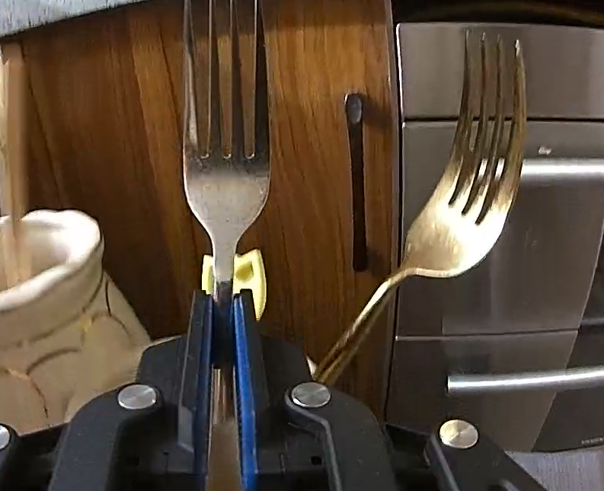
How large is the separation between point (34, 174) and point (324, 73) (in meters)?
0.317

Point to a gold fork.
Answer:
[460,196]

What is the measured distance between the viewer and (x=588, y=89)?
0.320 metres

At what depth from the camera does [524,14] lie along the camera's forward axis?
1.053 ft

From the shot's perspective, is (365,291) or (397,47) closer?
(397,47)

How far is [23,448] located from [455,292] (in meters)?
0.405

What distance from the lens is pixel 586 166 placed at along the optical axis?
31.2 centimetres

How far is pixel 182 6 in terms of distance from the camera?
0.338m

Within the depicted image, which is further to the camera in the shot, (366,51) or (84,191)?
(84,191)

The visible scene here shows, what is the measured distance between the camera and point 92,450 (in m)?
0.064

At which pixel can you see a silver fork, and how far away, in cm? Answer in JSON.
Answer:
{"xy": [228, 180], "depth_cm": 12.7}

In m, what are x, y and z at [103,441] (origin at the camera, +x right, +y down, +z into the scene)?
(-0.030, 0.033, 0.066)

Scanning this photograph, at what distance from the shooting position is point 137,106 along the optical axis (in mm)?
382

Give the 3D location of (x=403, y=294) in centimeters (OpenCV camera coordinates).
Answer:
(9.5, 4.7, 43.1)

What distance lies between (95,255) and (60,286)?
0.066 ft

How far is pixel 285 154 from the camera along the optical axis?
0.385 m

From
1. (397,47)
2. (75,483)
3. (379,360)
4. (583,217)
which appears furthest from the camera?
(379,360)

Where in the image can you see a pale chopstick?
(12, 149)

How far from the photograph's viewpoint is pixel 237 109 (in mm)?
127

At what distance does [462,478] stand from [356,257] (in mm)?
344
